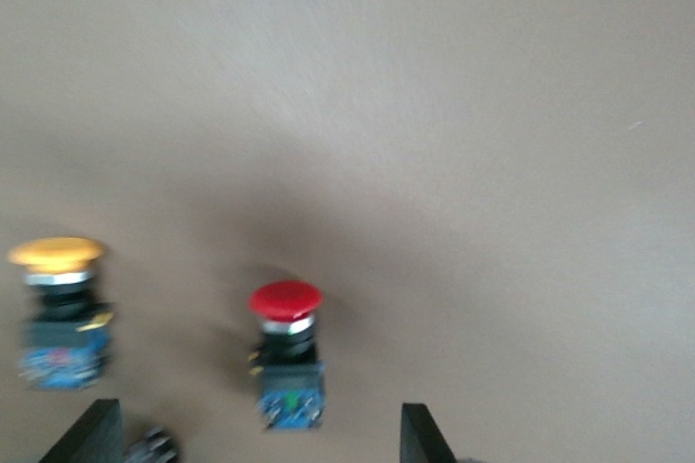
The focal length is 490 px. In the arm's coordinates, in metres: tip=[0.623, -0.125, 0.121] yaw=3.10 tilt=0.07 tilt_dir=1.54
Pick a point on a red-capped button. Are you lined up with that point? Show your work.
Red-capped button: pixel (282, 300)
Where the gripper would land: (275, 319)
Error right in the image: about 0.004 m
Error up in the image: about 0.009 m
Image right, in the arm's axes = (cos(yaw), sin(yaw)) = (cos(3.10), sin(3.10)) = (-0.999, 0.042)
Image up, in the arm's axes = (-sin(yaw), cos(yaw)) = (-0.042, -0.999)
Move = error right * image right + error up * image up = 0.004 * (-0.999, 0.042) + 0.009 * (-0.042, -0.999) = (-0.004, -0.009) m
Goal = tip + move = (0.623, -0.125) + (-0.004, -0.009) = (0.619, -0.134) m
Length of the move = sqrt((-0.004)^2 + (-0.009)^2) = 0.010 m
Lined up (within 0.02 m)? 0.010 < 0.02, so yes
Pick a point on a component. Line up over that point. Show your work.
Component: pixel (287, 366)
Where the gripper would land: (275, 319)
Error right in the image: about 0.005 m
Error up in the image: about -0.028 m
Image right, in the arm's axes = (cos(yaw), sin(yaw)) = (cos(3.10), sin(3.10)) = (-0.999, 0.042)
Image up, in the arm's axes = (-sin(yaw), cos(yaw)) = (-0.042, -0.999)
Move = error right * image right + error up * image up = 0.005 * (-0.999, 0.042) + (-0.028) * (-0.042, -0.999) = (-0.004, 0.028) m
Goal = tip + move = (0.623, -0.125) + (-0.004, 0.028) = (0.619, -0.097) m
Length of the move = sqrt((-0.004)^2 + 0.028^2) = 0.028 m
Already lined up (within 0.02 m)? 0.028 >= 0.02, so no
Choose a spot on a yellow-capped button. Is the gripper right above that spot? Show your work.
Yellow-capped button: pixel (50, 255)
Where the gripper would land: (275, 319)
Error right in the image: about -0.115 m
Error up in the image: about 0.037 m
Image right, in the arm's axes = (cos(yaw), sin(yaw)) = (cos(3.10), sin(3.10)) = (-0.999, 0.042)
Image up, in the arm's axes = (-sin(yaw), cos(yaw)) = (-0.042, -0.999)
Move = error right * image right + error up * image up = -0.115 * (-0.999, 0.042) + 0.037 * (-0.042, -0.999) = (0.113, -0.042) m
Goal = tip + move = (0.623, -0.125) + (0.113, -0.042) = (0.736, -0.167) m
Length of the move = sqrt(0.113^2 + (-0.042)^2) = 0.121 m
Lined up (within 0.02 m)? 0.121 >= 0.02, so no
